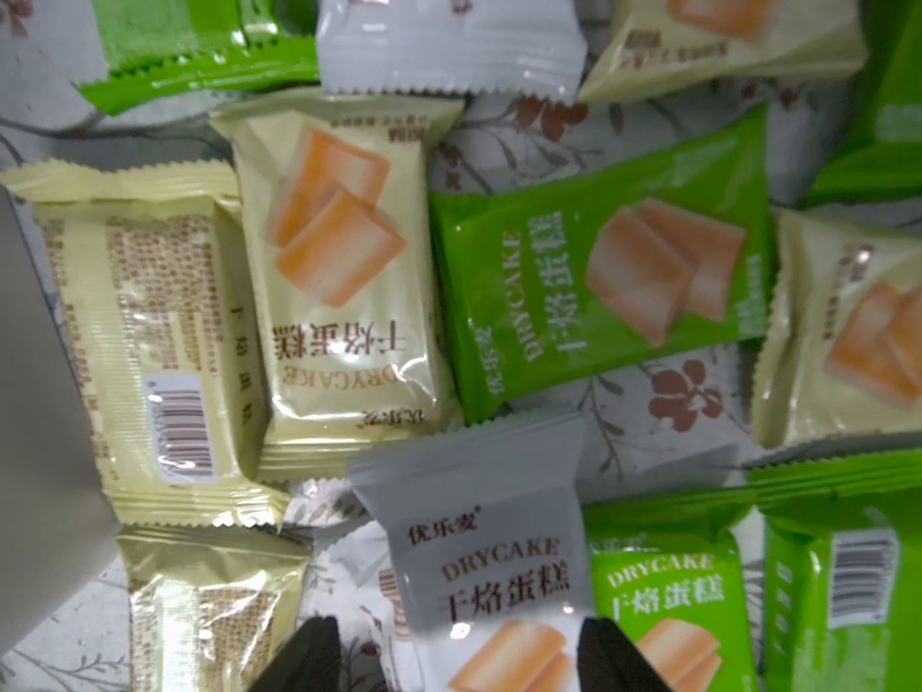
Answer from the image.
the pale yellow packet seen at column 145, row 240 vs the floral-print table cover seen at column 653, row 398 nearest fingers:
the floral-print table cover
gap fingertips the white cookie packet seen at column 397, row 44:
11.5 cm
